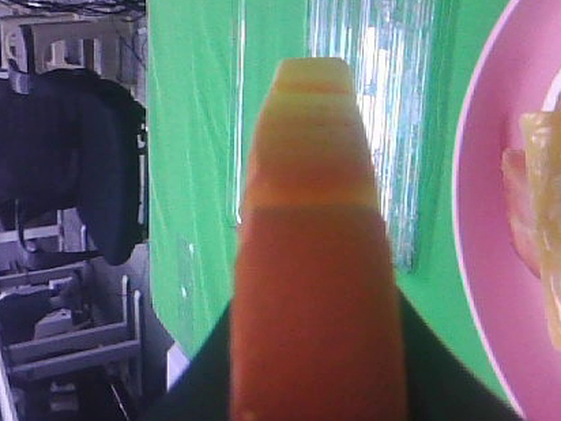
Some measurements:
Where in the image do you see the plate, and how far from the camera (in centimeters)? (492, 134), 25.9 centimeters
